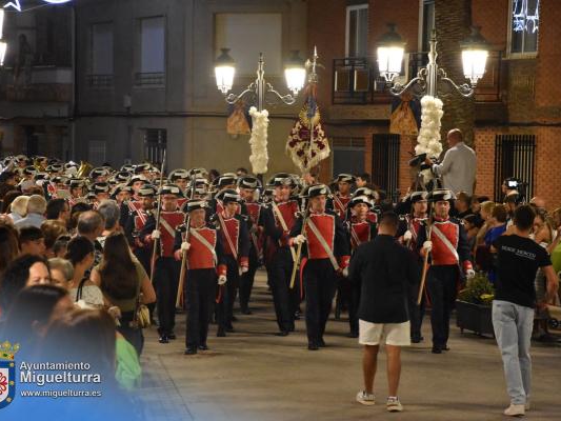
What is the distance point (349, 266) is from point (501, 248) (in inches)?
60.2

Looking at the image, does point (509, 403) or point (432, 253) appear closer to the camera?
point (509, 403)

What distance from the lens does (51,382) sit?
24.9ft

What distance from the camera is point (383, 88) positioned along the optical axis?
1326 inches

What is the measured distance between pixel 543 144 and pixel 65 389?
72.5ft

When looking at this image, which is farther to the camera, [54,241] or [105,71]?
[105,71]

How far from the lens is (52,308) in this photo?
7.34 metres

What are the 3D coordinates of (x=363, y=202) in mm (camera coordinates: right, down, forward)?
(1146, -109, 18986)

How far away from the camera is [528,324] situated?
12753 mm

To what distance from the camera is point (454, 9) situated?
24.3m

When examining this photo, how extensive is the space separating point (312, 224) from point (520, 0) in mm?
13398

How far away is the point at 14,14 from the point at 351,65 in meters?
16.7

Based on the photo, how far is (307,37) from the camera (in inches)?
1464

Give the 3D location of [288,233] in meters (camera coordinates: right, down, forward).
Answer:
(0.12, 0.32, 19.25)

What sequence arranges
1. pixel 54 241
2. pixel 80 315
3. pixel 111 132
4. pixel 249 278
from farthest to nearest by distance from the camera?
pixel 111 132
pixel 249 278
pixel 54 241
pixel 80 315

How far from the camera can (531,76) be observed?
94.8 feet

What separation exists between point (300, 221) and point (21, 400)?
1024 cm

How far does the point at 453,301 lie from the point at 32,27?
108 feet

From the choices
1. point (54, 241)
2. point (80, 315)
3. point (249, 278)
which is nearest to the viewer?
point (80, 315)

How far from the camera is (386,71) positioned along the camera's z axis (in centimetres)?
2078

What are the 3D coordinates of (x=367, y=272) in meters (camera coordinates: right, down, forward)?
(0.83, 0.59, 13.11)

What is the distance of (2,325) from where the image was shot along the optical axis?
810 centimetres

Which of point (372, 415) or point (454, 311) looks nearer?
point (372, 415)
